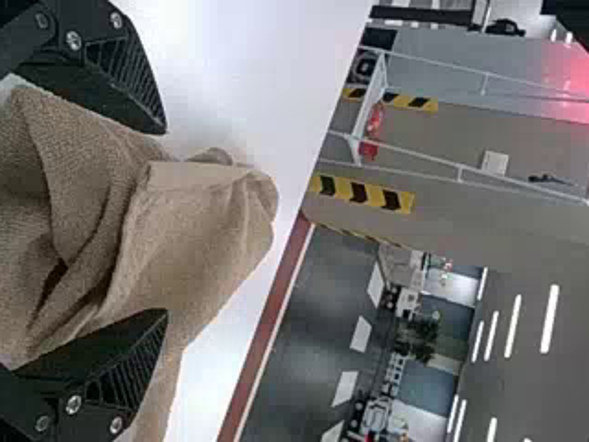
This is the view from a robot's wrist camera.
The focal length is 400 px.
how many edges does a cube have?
12 edges
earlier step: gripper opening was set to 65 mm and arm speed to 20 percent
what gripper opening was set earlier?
the gripper opening was set to 65 mm.
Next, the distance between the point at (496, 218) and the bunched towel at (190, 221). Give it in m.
1.97
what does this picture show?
a black two-fingered gripper is at a bunched-up brown cloth on a white surface, with a large indoor space seen sideways behind it.
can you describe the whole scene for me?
a crumpled brown cloth lies on a white surface between two black gripper fingers. the background looks turned on its side and shows a big indoor space with pale railings, yellow and black striped markings and something red by the railing. there are also plants and long bright ceiling lights further back.
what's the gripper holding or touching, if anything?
it looks to be touching a bunched-up brown cloth between its fingers.
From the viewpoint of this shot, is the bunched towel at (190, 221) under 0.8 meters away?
Yes
